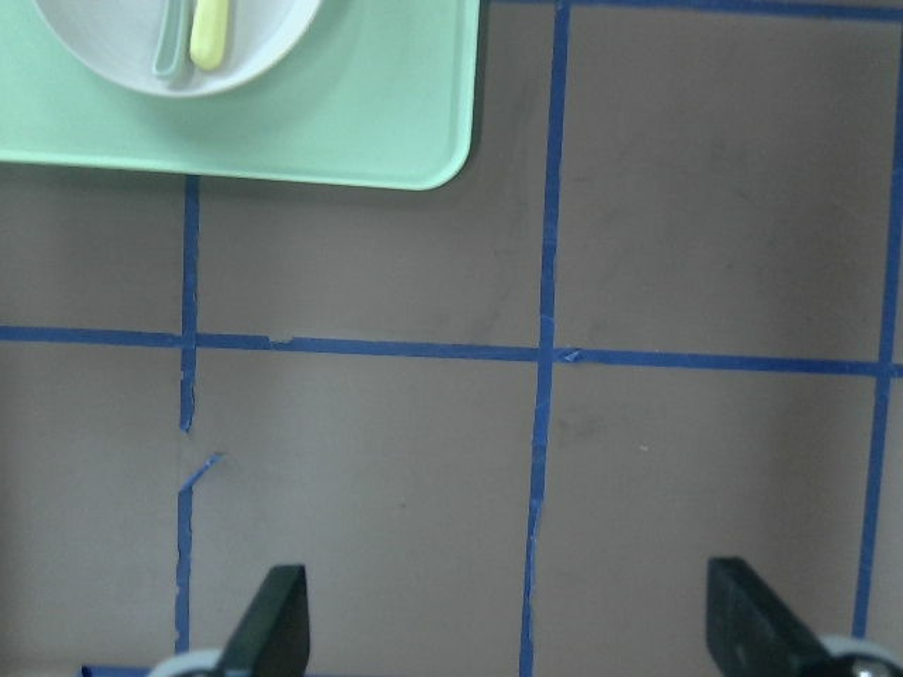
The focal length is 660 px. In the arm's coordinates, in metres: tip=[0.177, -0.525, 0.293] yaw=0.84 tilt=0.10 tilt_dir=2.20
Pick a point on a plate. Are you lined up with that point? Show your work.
Plate: pixel (110, 35)
Spot straight below the gripper: (468, 421)
Gap right in the image: about -0.229 m
Gap up in the image: about 0.261 m
Image right, in the arm's axes = (cos(yaw), sin(yaw)) = (cos(0.84), sin(0.84)) = (0.667, 0.745)
Image up, in the arm's axes = (-sin(yaw), cos(yaw)) = (-0.745, 0.667)
Move = gap right * image right + gap up * image up = -0.229 * (0.667, 0.745) + 0.261 * (-0.745, 0.667) = (-0.347, 0.003) m
New position = tip + move = (0.177, -0.525) + (-0.347, 0.003) = (-0.170, -0.522) m
Distance to move = sqrt((-0.347)^2 + 0.003^2) = 0.347 m
Lined up (within 0.02 m)? 0.347 >= 0.02, so no
